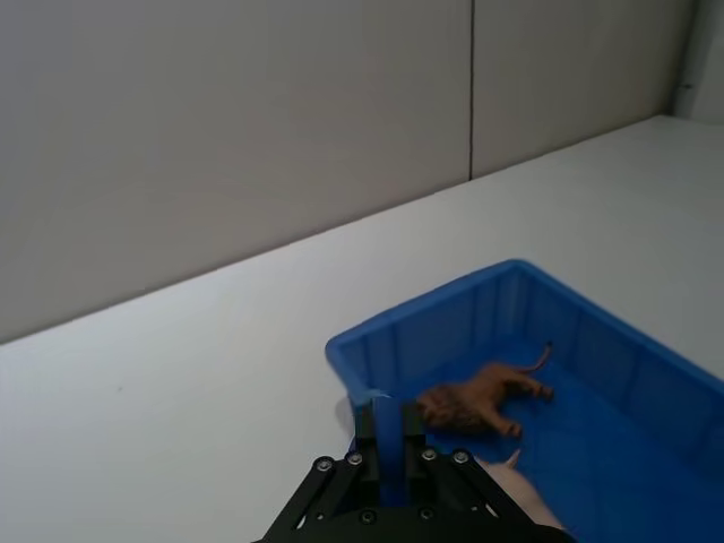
Question: Where along the depth axis is the surface at (609, 156), counting from the camera? Give it in centimeters. Answer in JSON.
Answer: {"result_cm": 67.5}

Question: distance the surface at (609, 156) and the lion at (481, 403)
Give it in centimeters. Answer in JSON.
Answer: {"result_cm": 55.2}

Question: Roughly how far is the surface at (707, 398) from the surface at (662, 60) in the actual scene? Give it in centimeters. Answer in JSON.
Answer: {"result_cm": 70.5}

Question: Where along the depth axis is the lion at (481, 403), counting from the camera? Give it in centimeters. Answer in JSON.
Answer: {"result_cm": 28.5}

Question: Given the surface at (662, 60) and the surface at (707, 398), return the one closer to the camera. Answer in JSON.
Answer: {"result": "surface at (707, 398)"}

Question: Depth to the surface at (337, 106), please. Give it in centimeters. Answer in JSON.
Answer: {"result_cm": 50.5}

